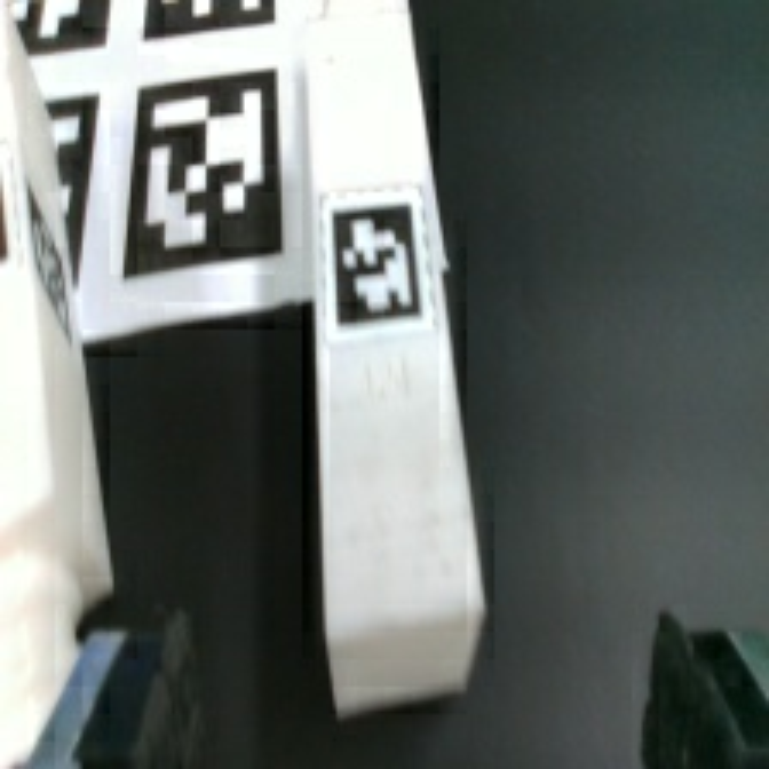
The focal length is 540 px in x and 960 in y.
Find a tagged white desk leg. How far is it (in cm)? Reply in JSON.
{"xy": [403, 571], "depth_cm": 10.3}
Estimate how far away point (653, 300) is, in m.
0.164
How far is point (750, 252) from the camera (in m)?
0.171
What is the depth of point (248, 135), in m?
0.181
